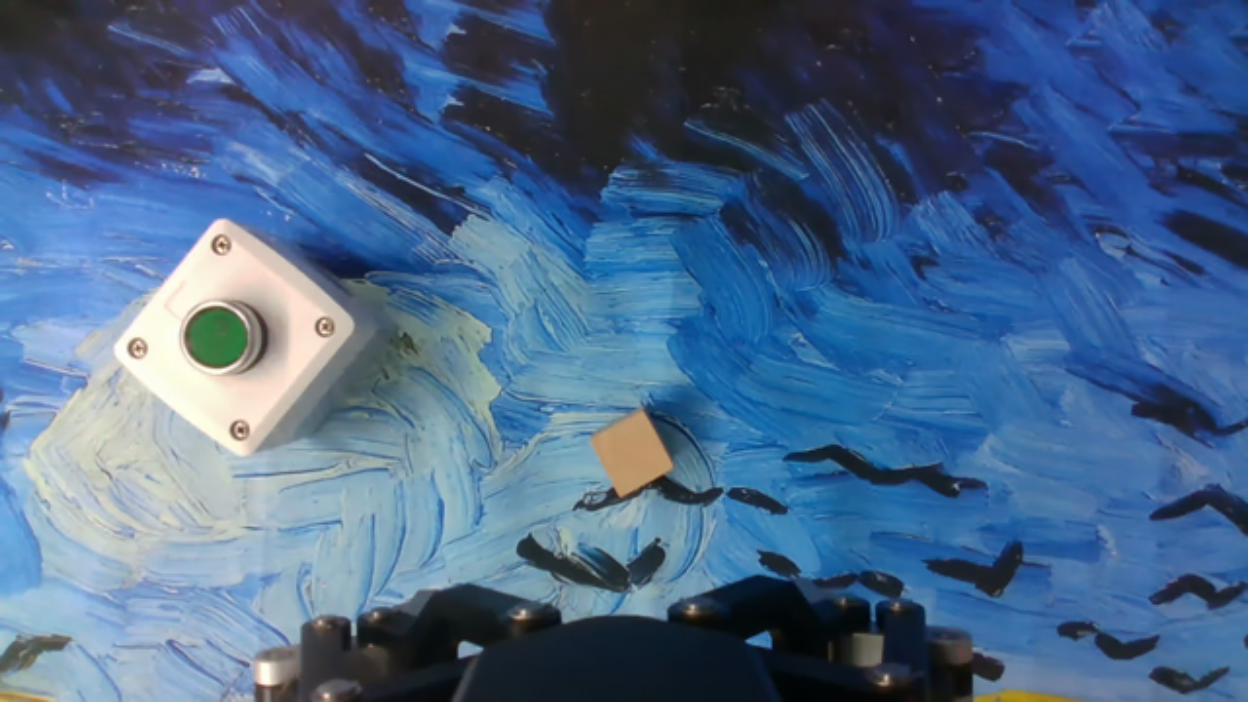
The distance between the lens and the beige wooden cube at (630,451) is 39.3 centimeters.
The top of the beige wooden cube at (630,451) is 2.9 centimeters above the work surface.
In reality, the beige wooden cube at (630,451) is 2.7 centimeters wide.
